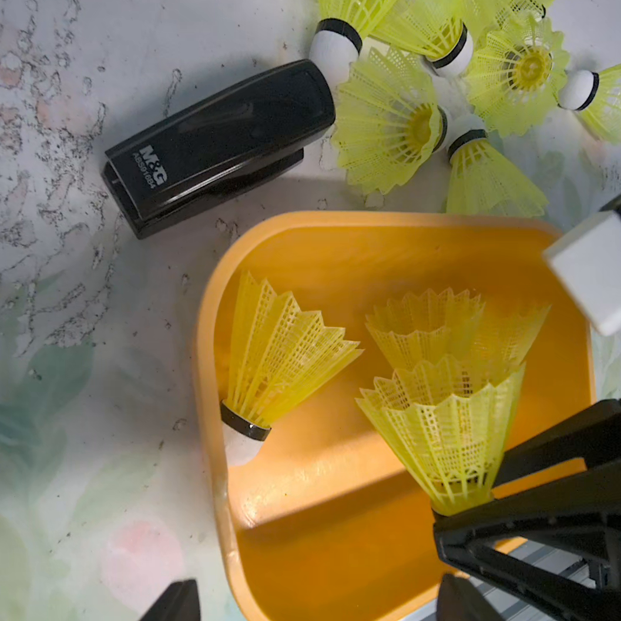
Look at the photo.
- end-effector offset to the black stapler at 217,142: Left 41 mm, up 90 mm, forward 122 mm
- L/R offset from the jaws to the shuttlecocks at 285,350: Left 13 mm
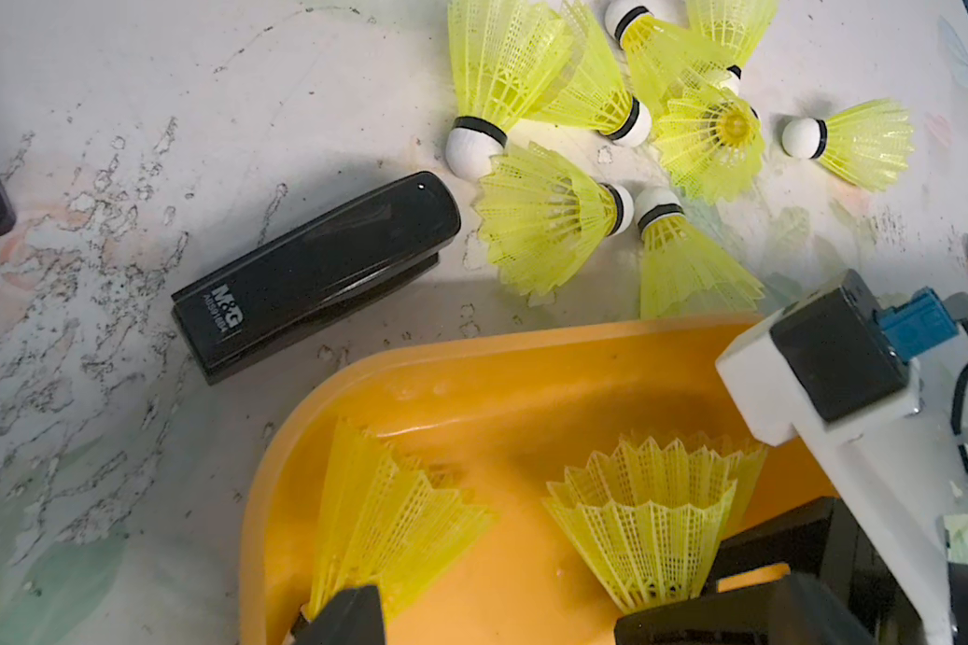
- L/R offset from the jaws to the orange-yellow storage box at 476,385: Left 38 mm
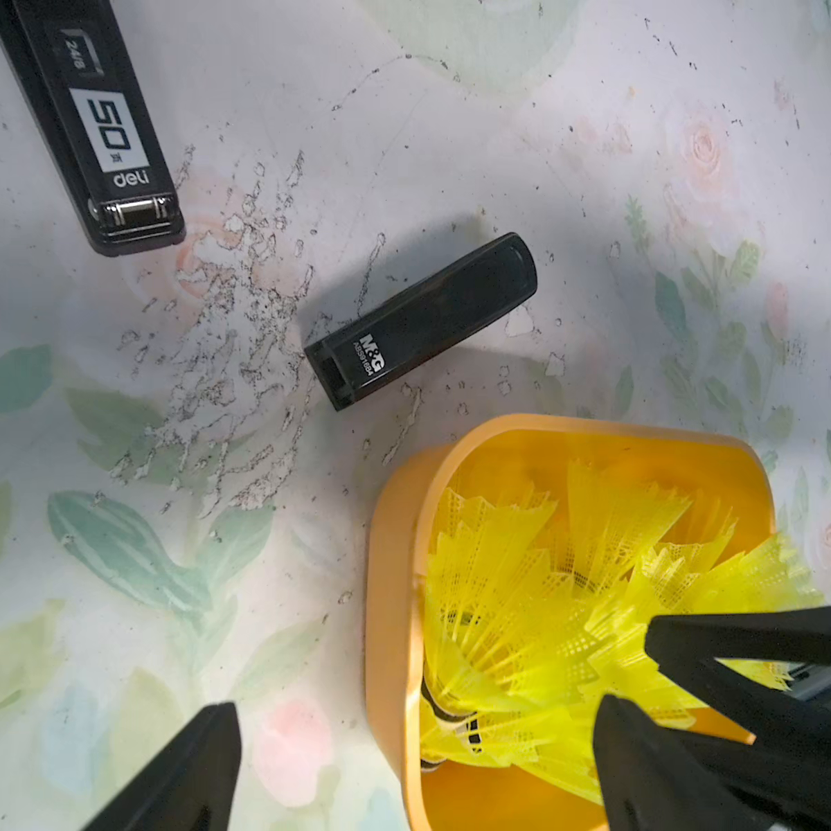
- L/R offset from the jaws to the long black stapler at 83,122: Left 97 mm
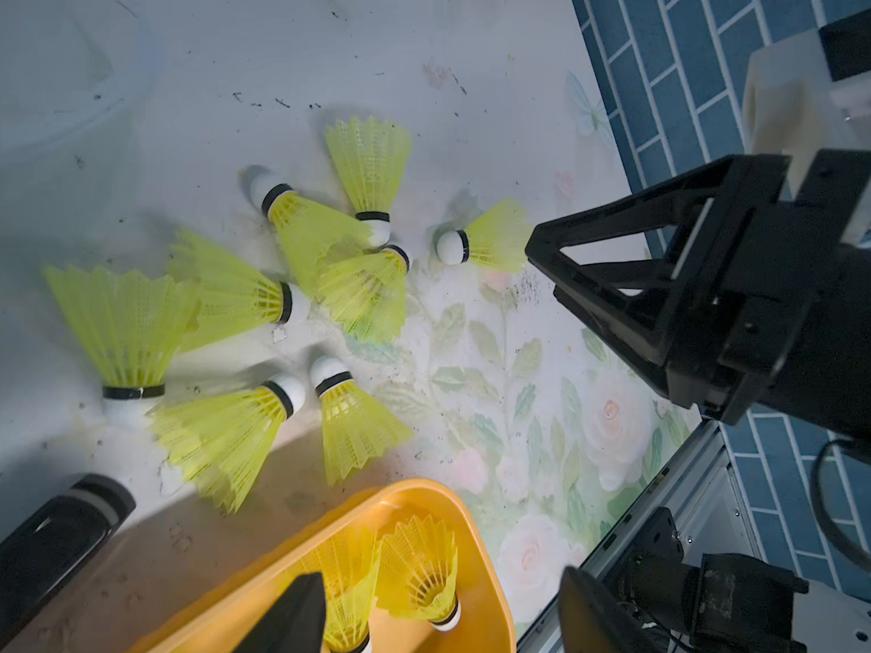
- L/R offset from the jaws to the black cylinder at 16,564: Left 174 mm
